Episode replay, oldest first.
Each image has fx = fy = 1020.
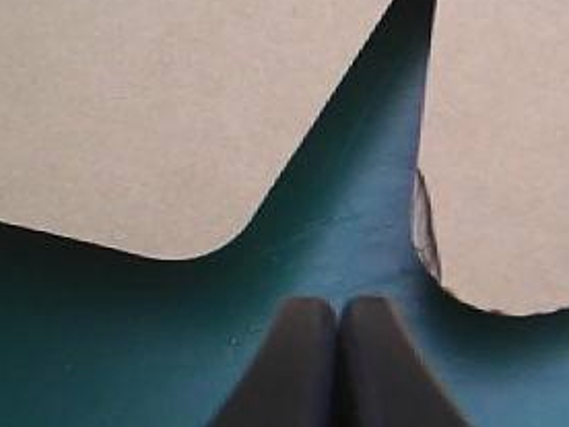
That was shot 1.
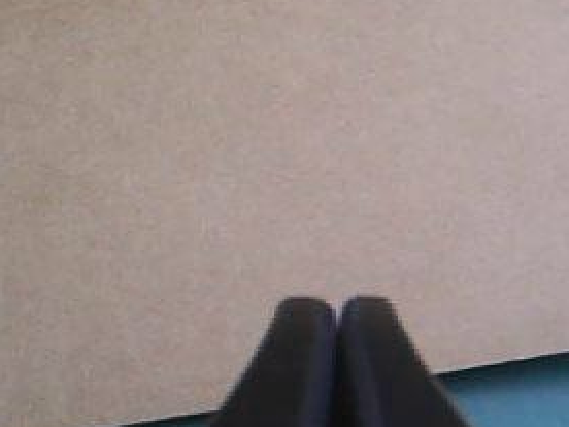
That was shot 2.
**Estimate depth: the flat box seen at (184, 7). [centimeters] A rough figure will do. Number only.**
28

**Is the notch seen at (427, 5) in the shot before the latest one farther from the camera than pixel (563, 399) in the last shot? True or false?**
True.

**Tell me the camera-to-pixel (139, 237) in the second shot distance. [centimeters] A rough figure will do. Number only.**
26

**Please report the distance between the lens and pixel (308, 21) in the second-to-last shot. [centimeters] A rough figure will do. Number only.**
26

